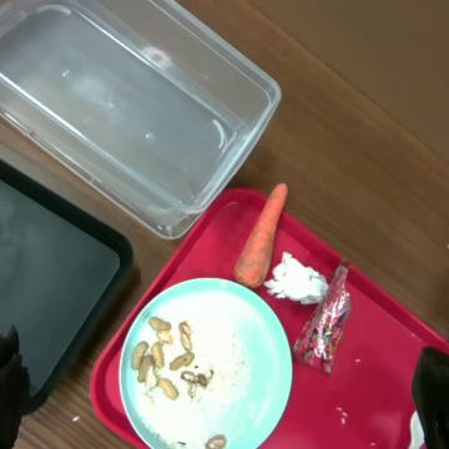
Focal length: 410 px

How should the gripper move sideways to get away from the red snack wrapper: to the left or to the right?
left
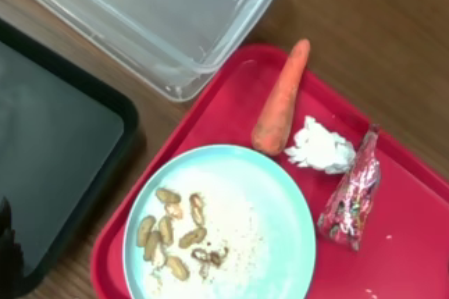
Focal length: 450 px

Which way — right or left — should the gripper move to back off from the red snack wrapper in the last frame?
left
